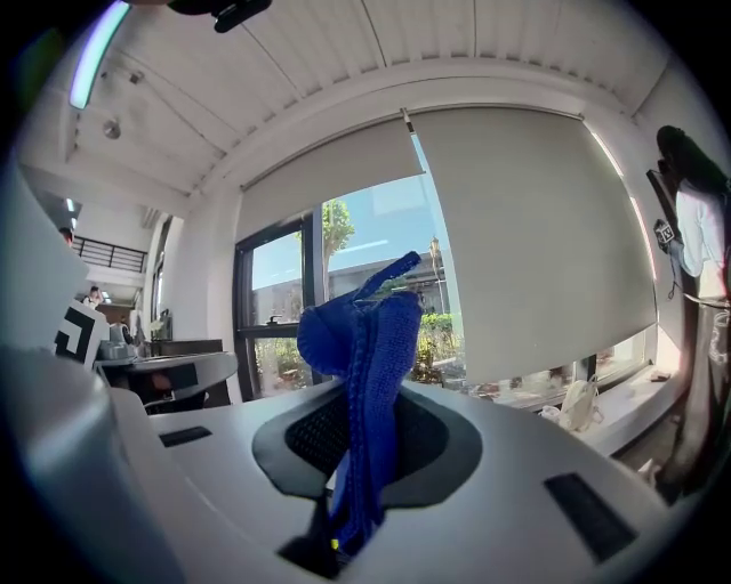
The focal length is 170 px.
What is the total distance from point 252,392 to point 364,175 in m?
2.08

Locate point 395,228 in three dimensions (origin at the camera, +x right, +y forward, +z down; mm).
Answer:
(161, 1048, -416)

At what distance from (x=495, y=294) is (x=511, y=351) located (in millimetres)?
318

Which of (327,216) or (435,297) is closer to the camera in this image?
(435,297)

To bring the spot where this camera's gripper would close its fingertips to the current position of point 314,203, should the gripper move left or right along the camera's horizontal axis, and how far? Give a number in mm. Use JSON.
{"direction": "left", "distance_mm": 391}

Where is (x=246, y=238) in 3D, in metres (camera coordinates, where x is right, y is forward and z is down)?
(-1.152, 1.357, -0.512)

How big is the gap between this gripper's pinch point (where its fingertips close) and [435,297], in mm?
925

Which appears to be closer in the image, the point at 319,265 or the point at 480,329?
the point at 480,329

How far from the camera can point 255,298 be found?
4.544 feet

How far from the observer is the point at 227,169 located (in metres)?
1.24

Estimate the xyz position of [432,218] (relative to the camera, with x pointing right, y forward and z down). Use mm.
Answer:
(383, 984, -469)

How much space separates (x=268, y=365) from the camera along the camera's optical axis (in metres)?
1.32

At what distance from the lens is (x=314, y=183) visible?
1138 millimetres

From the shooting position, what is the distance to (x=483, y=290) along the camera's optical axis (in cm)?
79.3

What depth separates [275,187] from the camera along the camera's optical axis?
4.205 ft

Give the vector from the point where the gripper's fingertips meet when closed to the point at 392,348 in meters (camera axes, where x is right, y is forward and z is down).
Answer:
(0.016, -0.036, -0.030)

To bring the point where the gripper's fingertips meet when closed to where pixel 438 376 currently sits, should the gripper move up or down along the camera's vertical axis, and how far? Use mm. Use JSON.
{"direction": "down", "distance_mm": 431}

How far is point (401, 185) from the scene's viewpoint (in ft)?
3.46

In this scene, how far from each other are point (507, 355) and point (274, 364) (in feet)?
5.45

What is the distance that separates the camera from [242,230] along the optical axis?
1382mm

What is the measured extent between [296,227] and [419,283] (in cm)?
102.0

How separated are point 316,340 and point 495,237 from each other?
102.5cm

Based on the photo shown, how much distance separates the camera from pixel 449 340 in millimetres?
909

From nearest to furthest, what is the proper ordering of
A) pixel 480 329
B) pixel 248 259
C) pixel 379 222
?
pixel 480 329
pixel 379 222
pixel 248 259

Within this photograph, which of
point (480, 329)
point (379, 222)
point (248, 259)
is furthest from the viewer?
point (248, 259)

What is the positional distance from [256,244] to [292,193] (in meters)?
0.60
